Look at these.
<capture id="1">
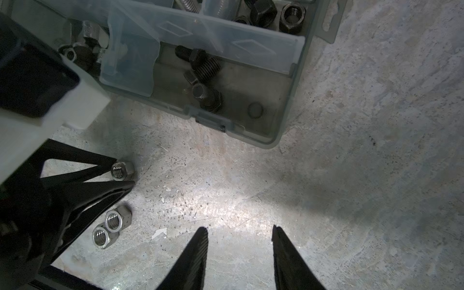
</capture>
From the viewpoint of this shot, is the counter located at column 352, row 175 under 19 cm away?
yes
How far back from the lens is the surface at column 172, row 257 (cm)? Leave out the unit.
18.0
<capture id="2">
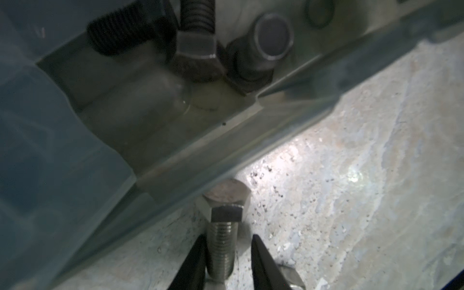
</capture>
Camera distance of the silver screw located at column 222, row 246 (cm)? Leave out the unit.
8.4
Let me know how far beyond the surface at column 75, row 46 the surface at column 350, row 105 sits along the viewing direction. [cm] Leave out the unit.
2.5
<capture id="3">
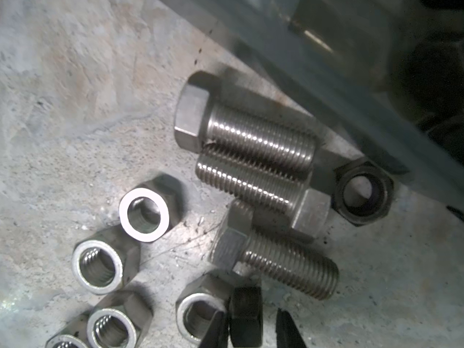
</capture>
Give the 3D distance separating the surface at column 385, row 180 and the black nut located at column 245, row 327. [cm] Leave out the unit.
7.2
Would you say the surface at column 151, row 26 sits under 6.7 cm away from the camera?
no
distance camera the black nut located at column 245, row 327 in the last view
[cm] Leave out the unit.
9.0
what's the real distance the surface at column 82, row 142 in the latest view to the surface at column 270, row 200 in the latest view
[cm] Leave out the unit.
8.7
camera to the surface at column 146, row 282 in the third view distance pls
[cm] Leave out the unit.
11.8
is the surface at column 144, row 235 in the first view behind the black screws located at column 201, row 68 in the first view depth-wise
yes
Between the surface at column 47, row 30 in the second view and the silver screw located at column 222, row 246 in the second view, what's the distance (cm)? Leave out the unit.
11.6
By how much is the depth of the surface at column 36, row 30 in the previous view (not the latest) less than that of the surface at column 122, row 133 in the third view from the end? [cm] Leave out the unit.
12.8
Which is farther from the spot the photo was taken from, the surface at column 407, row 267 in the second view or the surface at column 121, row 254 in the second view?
surface at column 407, row 267 in the second view
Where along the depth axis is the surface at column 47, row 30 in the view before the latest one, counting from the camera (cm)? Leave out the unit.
6.5
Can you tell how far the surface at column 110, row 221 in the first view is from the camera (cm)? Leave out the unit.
18.3
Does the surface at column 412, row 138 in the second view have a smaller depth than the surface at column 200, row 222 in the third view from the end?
yes
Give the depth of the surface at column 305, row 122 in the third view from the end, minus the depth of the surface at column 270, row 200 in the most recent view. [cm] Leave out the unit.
6.8
